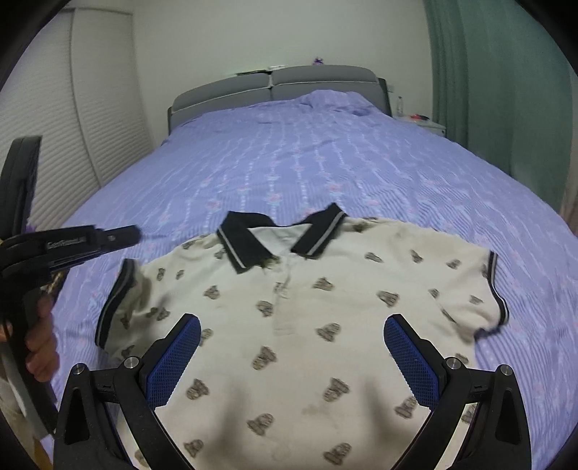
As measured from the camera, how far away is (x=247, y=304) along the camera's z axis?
0.714 ft

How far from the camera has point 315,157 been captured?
19.00 inches

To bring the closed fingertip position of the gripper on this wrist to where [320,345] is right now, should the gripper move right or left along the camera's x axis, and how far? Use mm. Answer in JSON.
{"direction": "right", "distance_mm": 23}

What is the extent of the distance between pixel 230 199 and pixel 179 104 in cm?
182.0

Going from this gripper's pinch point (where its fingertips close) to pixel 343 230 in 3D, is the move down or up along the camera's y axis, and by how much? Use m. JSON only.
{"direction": "up", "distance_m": 0.060}

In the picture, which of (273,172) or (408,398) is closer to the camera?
(408,398)

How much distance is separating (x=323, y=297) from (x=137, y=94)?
8.298 ft

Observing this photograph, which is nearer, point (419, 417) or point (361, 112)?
point (419, 417)

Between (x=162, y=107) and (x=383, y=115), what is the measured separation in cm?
199.9

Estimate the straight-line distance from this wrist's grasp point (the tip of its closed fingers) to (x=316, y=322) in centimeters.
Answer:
7.7

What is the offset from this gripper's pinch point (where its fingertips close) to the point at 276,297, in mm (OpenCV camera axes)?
(-18, 13, 92)

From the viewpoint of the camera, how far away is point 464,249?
0.226 meters

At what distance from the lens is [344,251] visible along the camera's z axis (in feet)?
0.850

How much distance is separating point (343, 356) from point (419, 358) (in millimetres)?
112

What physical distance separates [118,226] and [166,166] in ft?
1.286

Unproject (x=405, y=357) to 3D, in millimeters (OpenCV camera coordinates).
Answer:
(50, 49, 82)

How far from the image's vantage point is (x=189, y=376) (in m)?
0.161

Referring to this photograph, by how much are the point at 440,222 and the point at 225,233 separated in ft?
0.985

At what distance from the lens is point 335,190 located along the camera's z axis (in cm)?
35.5

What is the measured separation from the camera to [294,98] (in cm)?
138.5

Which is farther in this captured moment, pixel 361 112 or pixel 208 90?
pixel 208 90

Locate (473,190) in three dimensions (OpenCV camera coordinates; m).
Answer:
(0.369, -0.119, 0.332)

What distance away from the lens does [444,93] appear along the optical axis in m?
1.239

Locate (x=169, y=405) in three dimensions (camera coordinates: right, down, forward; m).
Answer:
(-0.111, 0.141, 0.141)

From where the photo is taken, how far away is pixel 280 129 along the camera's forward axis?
2.600 feet

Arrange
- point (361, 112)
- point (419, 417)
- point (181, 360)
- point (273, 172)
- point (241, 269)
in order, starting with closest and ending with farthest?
point (181, 360) → point (419, 417) → point (241, 269) → point (273, 172) → point (361, 112)

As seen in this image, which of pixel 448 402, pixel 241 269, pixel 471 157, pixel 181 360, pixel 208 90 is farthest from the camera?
pixel 208 90
